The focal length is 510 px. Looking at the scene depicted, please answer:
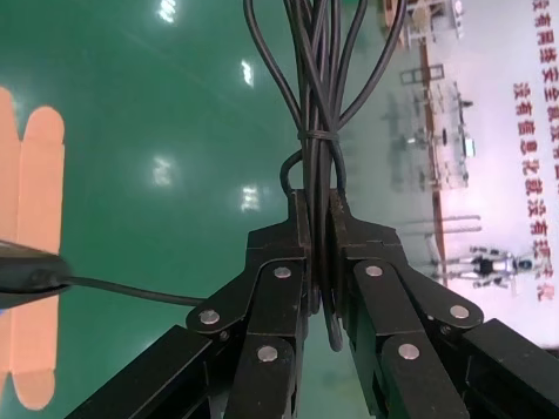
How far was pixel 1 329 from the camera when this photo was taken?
0.452 metres

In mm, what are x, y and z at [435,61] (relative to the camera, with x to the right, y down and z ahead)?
(1516, -1444, 4945)

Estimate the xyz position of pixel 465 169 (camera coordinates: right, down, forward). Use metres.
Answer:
(1.761, -0.379, 4.817)

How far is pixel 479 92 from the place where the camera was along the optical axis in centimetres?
480.4

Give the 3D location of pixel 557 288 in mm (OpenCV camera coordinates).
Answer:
(2501, 708, 4572)

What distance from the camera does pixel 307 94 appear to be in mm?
143

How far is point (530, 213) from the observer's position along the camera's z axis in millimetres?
4653

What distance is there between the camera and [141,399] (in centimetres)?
8.2

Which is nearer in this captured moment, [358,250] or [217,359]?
[217,359]

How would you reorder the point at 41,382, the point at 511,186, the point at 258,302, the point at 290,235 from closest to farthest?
1. the point at 258,302
2. the point at 290,235
3. the point at 41,382
4. the point at 511,186

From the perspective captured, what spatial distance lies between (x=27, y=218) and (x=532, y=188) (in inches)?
193.38

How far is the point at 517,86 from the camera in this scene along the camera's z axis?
15.526 feet

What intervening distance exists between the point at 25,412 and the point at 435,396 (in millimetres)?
494

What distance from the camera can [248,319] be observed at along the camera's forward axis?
10.5 centimetres

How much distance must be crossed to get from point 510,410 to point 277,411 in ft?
0.136

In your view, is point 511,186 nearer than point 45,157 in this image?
No

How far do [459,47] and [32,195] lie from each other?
5.050m

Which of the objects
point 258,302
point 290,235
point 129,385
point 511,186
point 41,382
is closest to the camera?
point 129,385

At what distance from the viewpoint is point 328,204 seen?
146mm

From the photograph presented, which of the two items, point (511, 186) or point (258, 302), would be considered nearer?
point (258, 302)

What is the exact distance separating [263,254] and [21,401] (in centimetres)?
44.1

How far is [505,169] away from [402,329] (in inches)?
199.86

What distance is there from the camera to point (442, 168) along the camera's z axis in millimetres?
4877
